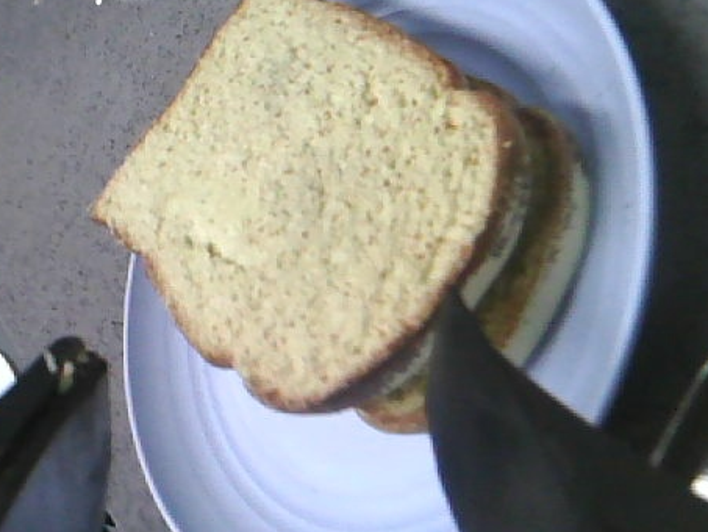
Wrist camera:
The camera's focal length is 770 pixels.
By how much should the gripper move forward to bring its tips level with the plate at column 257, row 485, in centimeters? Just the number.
12.0
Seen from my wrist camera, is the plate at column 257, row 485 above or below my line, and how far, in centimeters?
down by 12.7
